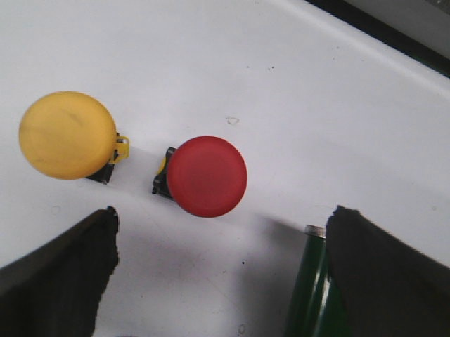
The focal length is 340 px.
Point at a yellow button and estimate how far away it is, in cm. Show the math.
Location: (67, 133)
Endpoints: (67, 91), (67, 178)
Apparent size = 178 - 91 = 87 px
Physical size ≈ 3.8 cm
Distance = focal length × physical size / apparent size = 340 × 3.8 / 87 = 14.9 cm
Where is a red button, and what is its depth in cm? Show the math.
Location: (207, 170)
Endpoints: (167, 176), (247, 176)
Apparent size = 247 - 167 = 80 px
Physical size ≈ 3.8 cm
Distance = focal length × physical size / apparent size = 340 × 3.8 / 80 = 16.1 cm
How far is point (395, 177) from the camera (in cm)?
27.7
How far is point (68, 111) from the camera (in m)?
0.148
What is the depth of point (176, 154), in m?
0.160
